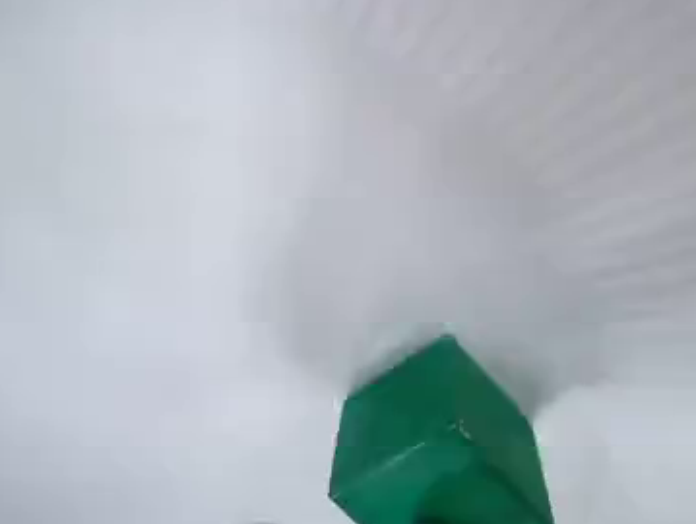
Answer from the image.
Operator: Let me know the depth of point (464, 441). No need to be exact.
Robot: 5 inches
Operator: How far off is point (522, 505) from whoever took this picture? No need to be exact.
Robot: 5 inches
Operator: Point (355, 491) vs point (576, 517): is the first one nearer the camera?
Robot: Yep
Operator: Find out if point (437, 457) is farther than 7 inches from the camera
Robot: Nope
